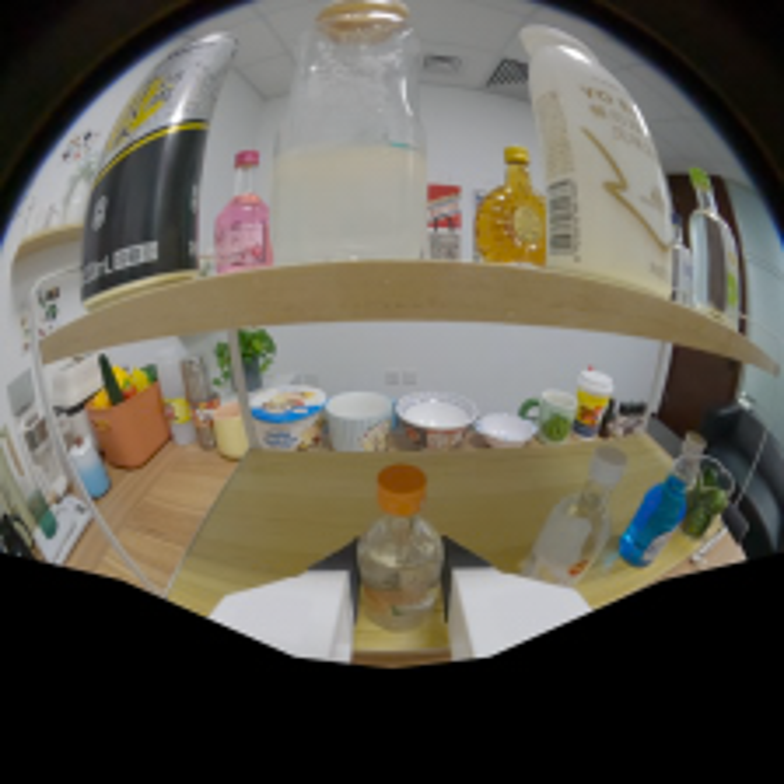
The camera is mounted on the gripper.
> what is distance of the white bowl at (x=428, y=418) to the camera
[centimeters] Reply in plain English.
Depth: 57.5 cm.
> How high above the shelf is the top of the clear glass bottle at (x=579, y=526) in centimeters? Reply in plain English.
Its top is 9.8 cm up.
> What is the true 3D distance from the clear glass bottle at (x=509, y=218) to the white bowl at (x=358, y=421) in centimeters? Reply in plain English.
About 39.1 cm apart.
